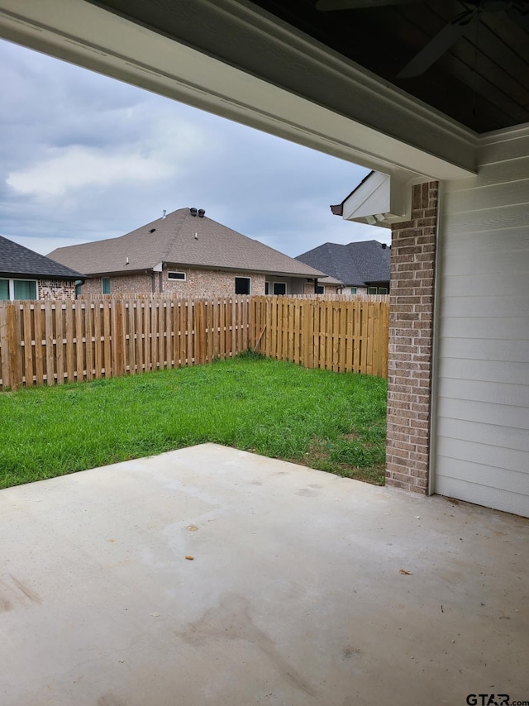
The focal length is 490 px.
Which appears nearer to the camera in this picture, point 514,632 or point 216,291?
point 514,632

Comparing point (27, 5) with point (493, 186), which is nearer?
point (27, 5)

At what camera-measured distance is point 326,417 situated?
631 cm

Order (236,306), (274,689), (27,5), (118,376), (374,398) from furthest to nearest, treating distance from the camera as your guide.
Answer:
(236,306) > (118,376) > (374,398) > (274,689) > (27,5)

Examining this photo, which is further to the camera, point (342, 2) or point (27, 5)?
point (342, 2)

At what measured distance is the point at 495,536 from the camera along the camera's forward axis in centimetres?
329

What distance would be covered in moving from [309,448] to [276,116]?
3.48m

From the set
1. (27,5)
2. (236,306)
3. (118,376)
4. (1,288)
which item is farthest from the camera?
(1,288)

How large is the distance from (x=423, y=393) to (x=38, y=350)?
7.02 m

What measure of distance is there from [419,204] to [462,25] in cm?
182

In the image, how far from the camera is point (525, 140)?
3.56 metres

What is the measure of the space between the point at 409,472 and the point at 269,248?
19941 mm

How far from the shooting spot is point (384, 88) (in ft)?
9.29

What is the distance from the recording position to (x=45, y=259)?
52.3 ft

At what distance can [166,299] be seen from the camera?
418 inches

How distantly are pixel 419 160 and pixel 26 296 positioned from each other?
46.8 feet

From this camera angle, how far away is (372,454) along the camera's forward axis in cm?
497

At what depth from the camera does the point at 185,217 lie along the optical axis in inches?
826

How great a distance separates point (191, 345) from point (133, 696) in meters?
9.41

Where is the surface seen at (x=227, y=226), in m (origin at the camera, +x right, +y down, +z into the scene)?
(-1.69, -5.79, 22.73)

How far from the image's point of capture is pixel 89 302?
9.30 m

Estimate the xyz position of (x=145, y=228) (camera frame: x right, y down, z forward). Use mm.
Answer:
(-5284, -5504, 21891)

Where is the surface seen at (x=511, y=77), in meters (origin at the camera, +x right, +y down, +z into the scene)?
(1.45, -1.62, 2.91)
